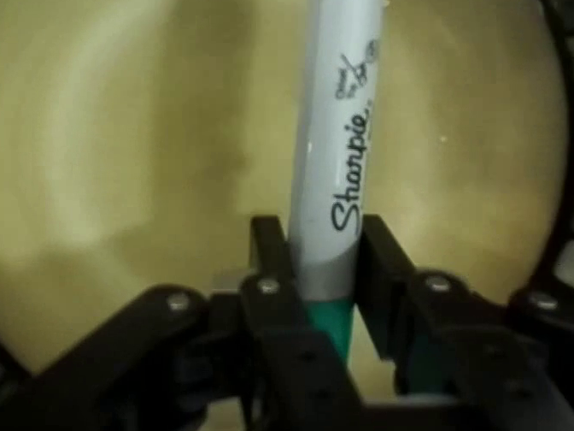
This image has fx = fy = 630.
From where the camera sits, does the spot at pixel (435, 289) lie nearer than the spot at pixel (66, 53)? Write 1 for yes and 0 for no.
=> 1
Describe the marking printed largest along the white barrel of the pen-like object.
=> Black brand-name lettering
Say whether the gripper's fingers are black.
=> Yes, the gripper's fingers are black.
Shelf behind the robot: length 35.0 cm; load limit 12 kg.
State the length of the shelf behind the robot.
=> 35.0 cm
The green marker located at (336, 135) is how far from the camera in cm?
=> 14.6 centimeters
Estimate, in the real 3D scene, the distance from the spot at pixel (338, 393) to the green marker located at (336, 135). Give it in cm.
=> 6.9 centimeters
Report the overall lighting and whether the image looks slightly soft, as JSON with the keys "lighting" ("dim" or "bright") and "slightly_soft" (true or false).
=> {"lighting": "dim", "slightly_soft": true}
